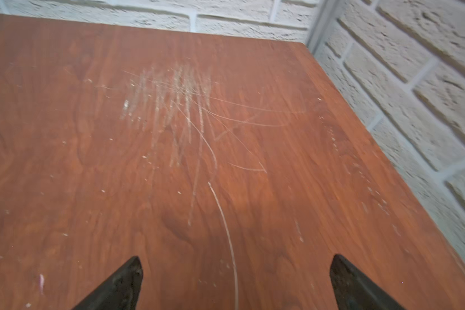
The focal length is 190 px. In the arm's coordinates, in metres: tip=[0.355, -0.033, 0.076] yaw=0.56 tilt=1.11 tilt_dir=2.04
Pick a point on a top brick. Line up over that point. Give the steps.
Top brick: at (420, 10)
Where the gripper would land: (220, 283)
Gap right in the image ≈ 0.252 m
Gap up in the image ≈ 0.304 m
Image right, in the arm's axes = (cos(yaw), sin(yaw)) = (cos(0.56), sin(0.56)) = (0.847, 0.531)
Image up, in the arm's axes = (-sin(yaw), cos(yaw)) = (-0.531, 0.847)
Move = gap right × image right + gap up × image up = 0.252 × (0.847, 0.531) + 0.304 × (-0.531, 0.847) = (0.052, 0.391) m
Target = tip + move = (0.355, -0.033) + (0.052, 0.391) = (0.407, 0.358) m
Length of the move = √(0.052² + 0.391²) = 0.394 m
Lined up before moving (within 0.02 m)? 0.394 ≥ 0.02, so no
